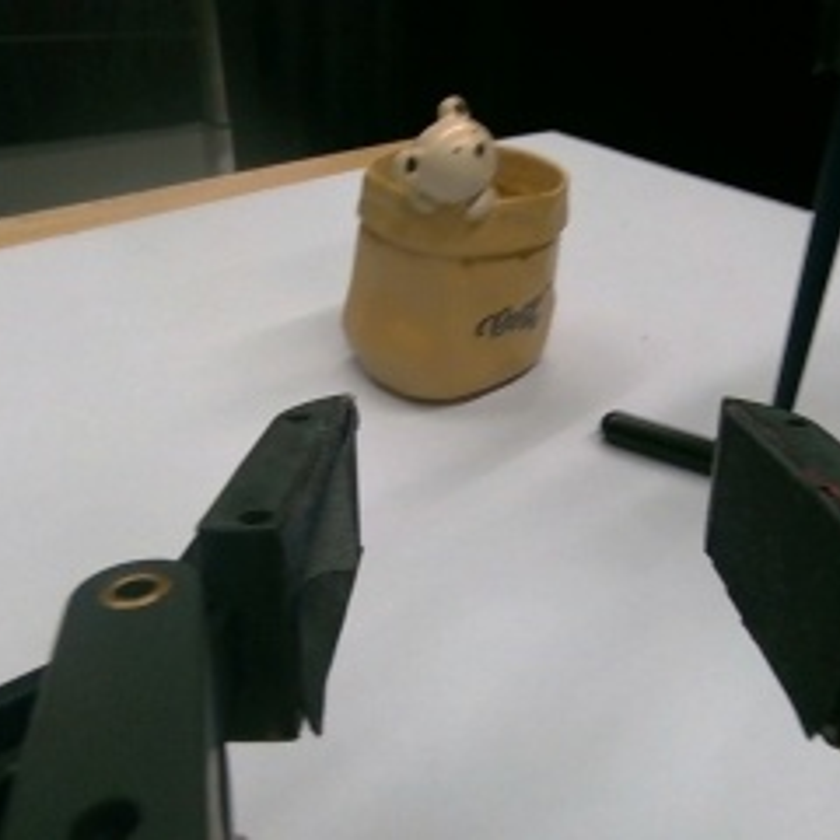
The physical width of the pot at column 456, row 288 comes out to 2.9 inches.
